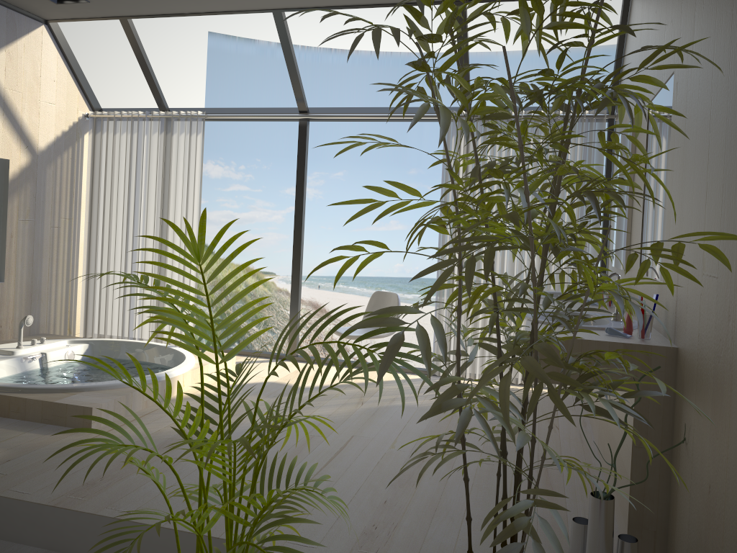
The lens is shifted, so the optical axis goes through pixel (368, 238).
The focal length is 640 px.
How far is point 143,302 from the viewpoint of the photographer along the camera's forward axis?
566cm

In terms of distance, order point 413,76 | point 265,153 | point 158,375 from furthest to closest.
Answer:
point 265,153
point 158,375
point 413,76

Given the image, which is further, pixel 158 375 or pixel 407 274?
pixel 407 274

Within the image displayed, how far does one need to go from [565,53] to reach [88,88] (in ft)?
18.4

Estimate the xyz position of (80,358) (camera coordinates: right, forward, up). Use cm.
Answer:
(-226, 500, -95)

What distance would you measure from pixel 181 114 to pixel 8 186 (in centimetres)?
149

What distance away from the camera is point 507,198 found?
114 cm

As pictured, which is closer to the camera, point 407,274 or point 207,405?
point 207,405

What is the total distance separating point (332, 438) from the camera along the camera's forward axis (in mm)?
3464

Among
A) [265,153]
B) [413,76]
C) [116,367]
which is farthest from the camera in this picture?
[265,153]

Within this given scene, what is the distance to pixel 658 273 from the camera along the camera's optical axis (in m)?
2.74

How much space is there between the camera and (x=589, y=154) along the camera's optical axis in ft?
15.4

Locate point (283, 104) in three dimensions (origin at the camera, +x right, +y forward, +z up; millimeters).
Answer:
(-2050, 15315, 3207)

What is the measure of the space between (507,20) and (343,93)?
47.3 ft

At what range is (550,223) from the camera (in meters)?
1.32

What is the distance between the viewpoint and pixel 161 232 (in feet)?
18.5

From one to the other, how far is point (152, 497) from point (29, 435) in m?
1.07

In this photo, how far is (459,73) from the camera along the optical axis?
1379 mm

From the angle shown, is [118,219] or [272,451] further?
[118,219]

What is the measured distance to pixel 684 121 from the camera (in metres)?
2.36

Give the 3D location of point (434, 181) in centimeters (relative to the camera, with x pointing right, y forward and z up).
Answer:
(160, 1544, 137)

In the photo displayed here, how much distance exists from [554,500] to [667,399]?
2.65 ft

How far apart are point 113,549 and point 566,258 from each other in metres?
3.55
